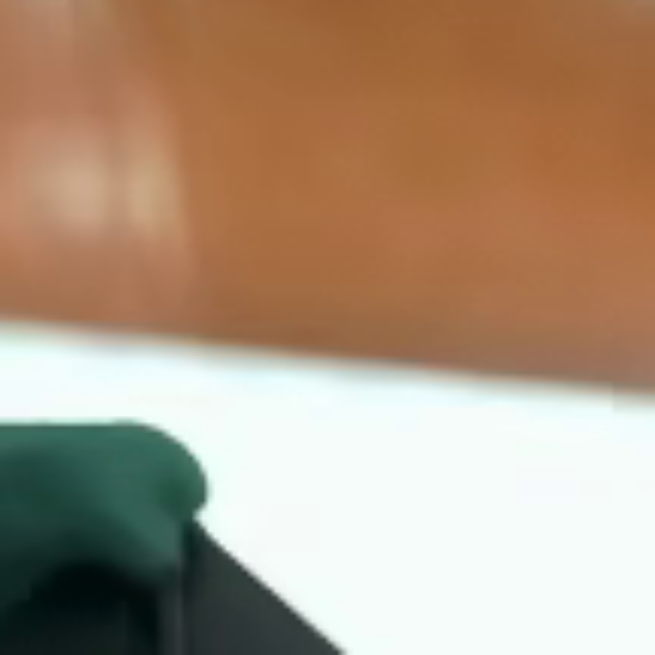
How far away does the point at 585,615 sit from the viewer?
2.314 ft

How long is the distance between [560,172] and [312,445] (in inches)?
9.09

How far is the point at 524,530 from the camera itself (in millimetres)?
737

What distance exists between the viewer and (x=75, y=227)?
35.90 inches

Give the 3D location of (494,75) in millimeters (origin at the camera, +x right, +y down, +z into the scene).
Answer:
(99, -152, 856)

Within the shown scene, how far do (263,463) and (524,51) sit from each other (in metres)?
0.30

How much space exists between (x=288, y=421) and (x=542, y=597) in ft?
0.55

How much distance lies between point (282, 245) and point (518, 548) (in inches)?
10.09

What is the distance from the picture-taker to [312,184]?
881 millimetres

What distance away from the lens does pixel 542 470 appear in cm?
76.3

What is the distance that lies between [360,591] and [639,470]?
0.16 meters

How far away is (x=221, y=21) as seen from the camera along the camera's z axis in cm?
87.8

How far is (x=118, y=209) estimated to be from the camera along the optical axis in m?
0.91

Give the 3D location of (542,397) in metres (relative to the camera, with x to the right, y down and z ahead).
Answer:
(0.121, 0.039, 0.817)

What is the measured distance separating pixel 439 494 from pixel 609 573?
9.3 centimetres

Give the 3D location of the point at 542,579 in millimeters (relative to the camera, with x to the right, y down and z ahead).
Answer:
(106, 125, 719)

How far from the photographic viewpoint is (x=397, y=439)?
0.78m

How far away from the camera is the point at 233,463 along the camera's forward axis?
0.77 meters
